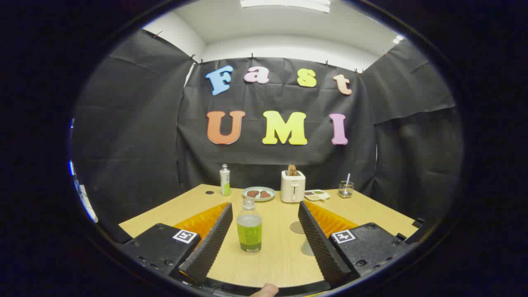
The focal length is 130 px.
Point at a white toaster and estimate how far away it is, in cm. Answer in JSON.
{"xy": [293, 186], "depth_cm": 63.8}
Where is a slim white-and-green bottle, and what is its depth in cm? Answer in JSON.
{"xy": [225, 180], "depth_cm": 68.1}
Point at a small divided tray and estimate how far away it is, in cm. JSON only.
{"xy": [317, 194], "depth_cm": 71.1}
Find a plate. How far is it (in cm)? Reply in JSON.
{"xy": [257, 197], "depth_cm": 68.2}
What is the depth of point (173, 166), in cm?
77.6
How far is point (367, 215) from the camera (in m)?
0.387
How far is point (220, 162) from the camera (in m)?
0.910
